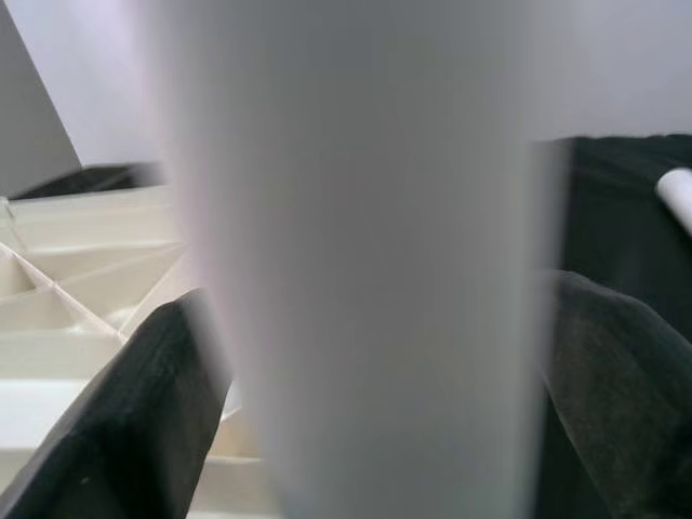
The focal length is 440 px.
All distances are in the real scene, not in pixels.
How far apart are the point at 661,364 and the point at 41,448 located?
84 millimetres

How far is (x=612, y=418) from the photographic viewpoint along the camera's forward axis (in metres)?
0.069

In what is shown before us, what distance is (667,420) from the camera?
6.1 centimetres

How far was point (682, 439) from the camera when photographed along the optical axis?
0.198 feet

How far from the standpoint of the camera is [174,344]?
0.213 feet

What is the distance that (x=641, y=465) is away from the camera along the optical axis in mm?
63

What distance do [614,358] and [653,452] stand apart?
0.013 m

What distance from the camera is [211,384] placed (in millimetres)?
73

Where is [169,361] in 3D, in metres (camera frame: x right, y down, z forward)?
(-0.026, 0.016, 0.064)

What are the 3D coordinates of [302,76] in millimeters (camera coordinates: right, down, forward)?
(-6, -26, 62)

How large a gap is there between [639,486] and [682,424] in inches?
0.42

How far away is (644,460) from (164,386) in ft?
0.233

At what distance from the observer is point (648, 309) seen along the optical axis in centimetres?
6.5

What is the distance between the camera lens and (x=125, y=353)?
0.214 ft

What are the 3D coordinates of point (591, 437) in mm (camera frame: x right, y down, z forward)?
(41, 30, 72)

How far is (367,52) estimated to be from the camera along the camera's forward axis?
63 millimetres
